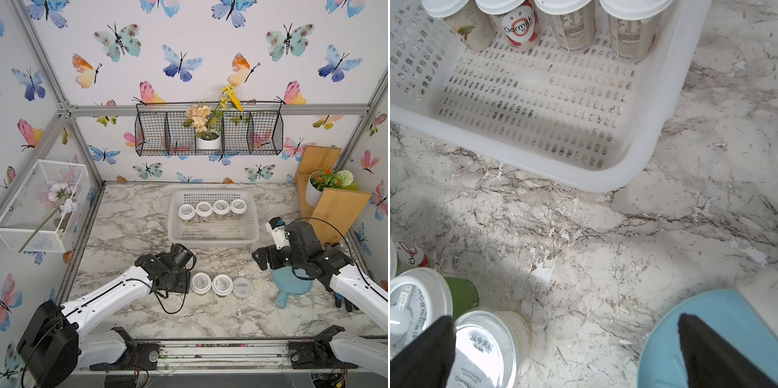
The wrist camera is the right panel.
Tell me how far into the scene the white perforated basket at (514, 159) sits, measured from the camera. In millimeters, please.
Answer: 170
What's the range from the camera to pixel (598, 146) (millimeters)?
Answer: 278
Which one is farther, camera-wise: pixel (746, 92) or the blue paddle-shaped board at (753, 338)?
Answer: pixel (746, 92)
How far is pixel (573, 79) from me, looking through this camera (millimeters)?
Answer: 300
What's the depth to pixel (744, 352) (millimeters)?
Answer: 213
Report the depth value at pixel (667, 365). In millimeters, please.
Answer: 216
What's the distance to pixel (419, 10) from the camera position (millimeters)?
Answer: 269
I'd like to know the distance between the blue paddle-shaped board at (753, 338) and the white perforated basket at (514, 159). In millimeters, please.
Answer: 241
